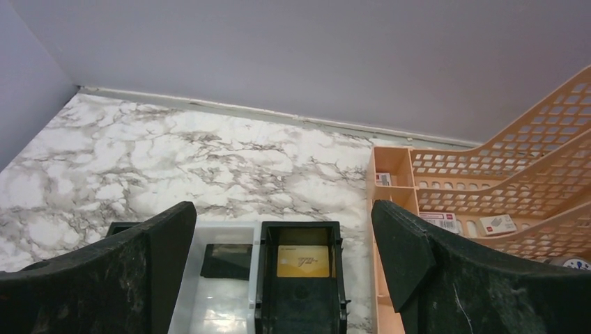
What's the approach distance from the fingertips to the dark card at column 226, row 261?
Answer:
About 4.9 inches
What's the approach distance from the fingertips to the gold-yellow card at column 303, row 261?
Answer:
About 4.8 inches
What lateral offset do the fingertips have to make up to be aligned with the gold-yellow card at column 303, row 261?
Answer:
Right: 0.7 inches
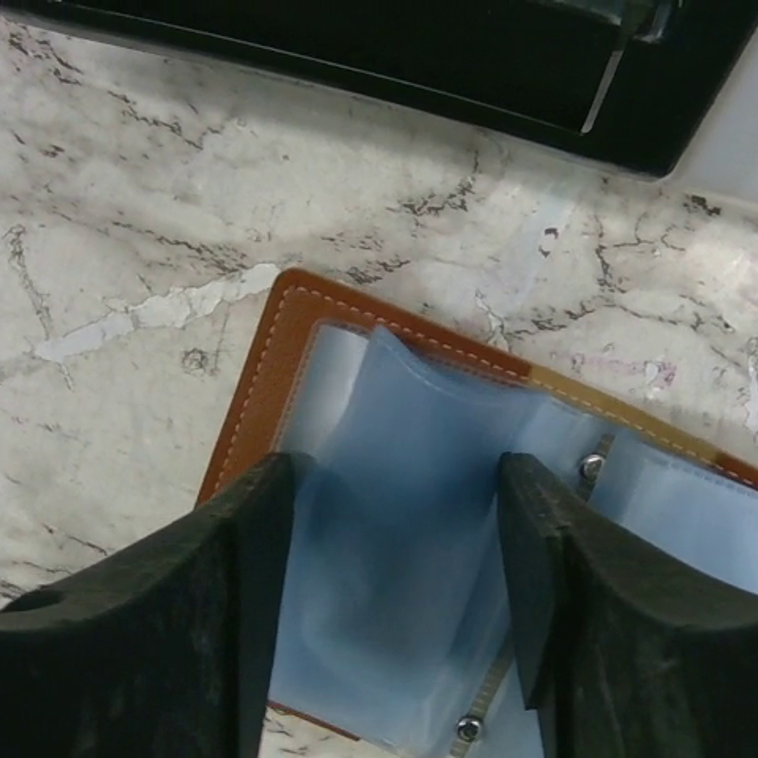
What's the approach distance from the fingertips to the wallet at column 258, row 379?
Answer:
About 0.8 inches
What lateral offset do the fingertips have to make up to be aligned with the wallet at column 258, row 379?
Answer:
Left: 1.3 inches
